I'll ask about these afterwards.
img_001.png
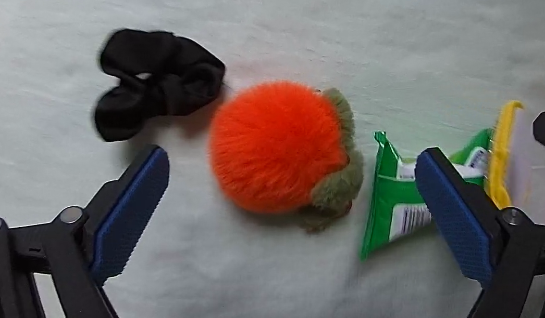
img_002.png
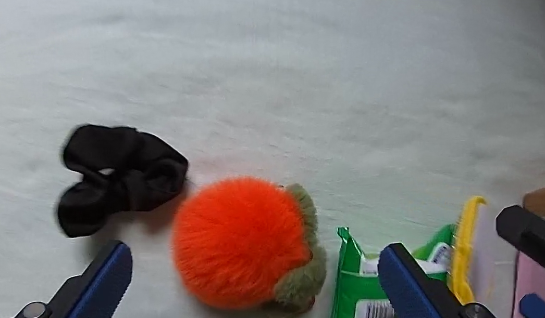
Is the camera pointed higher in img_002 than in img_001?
Yes

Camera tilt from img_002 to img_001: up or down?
Down

